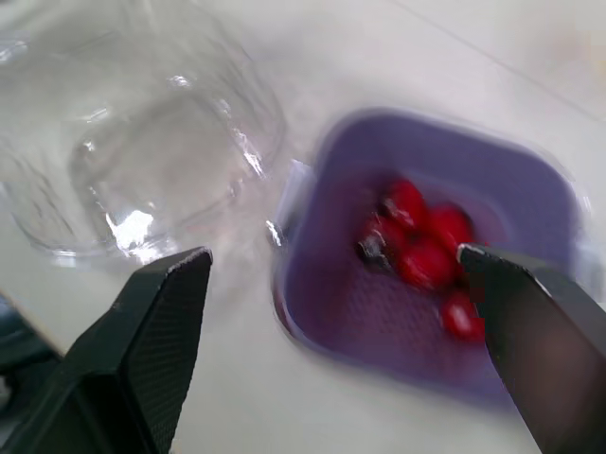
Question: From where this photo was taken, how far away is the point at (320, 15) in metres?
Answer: 0.330

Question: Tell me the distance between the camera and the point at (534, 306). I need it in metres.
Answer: 0.070

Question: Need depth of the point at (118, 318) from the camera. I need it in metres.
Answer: 0.062

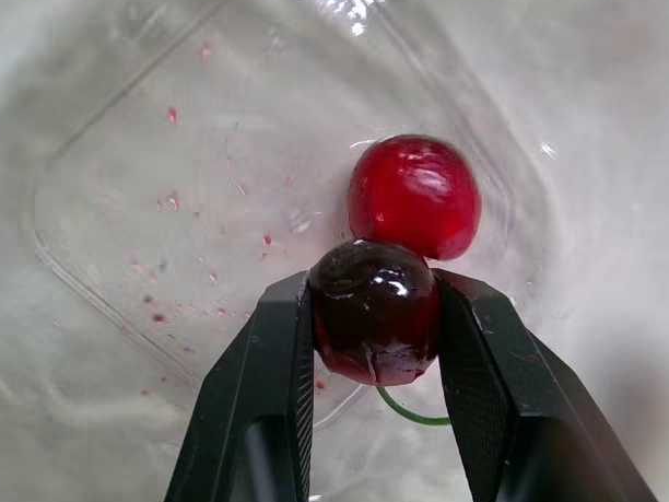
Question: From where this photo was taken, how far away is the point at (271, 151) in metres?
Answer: 0.106

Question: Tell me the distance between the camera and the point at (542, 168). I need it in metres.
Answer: 0.122

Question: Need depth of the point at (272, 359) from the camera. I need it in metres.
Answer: 0.067

